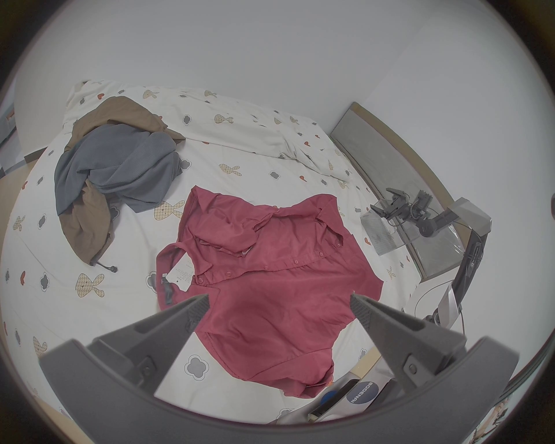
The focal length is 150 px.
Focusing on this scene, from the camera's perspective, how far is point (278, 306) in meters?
0.306

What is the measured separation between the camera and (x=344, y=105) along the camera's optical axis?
105.6cm

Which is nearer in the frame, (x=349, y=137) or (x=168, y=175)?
(x=168, y=175)

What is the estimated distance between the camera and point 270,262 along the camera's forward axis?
1.200 ft

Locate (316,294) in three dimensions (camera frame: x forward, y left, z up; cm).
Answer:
(36.4, -10.1, -18.7)

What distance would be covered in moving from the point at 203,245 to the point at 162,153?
9.70 inches

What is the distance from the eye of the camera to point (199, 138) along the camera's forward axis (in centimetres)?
51.8

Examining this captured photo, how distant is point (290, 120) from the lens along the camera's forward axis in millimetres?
930

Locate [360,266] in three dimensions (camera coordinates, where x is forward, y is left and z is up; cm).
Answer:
(47.4, -29.0, -15.1)

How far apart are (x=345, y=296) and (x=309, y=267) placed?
148 mm

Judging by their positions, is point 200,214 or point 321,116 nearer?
point 200,214

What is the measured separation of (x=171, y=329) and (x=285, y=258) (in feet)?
1.135

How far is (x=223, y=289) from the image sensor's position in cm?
27.3

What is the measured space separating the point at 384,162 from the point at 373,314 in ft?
4.015

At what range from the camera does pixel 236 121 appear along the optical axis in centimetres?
55.8

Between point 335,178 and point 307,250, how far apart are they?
559mm

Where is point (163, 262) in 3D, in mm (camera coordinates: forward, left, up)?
(240, 217, -75)

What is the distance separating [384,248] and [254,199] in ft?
1.981

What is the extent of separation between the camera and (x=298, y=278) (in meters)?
0.355

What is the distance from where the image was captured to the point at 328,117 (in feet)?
3.721

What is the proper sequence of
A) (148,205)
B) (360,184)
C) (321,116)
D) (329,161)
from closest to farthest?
(148,205) < (329,161) < (360,184) < (321,116)

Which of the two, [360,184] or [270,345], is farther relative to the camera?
[360,184]

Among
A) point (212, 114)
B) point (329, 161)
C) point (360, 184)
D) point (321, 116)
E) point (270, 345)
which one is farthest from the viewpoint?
point (321, 116)
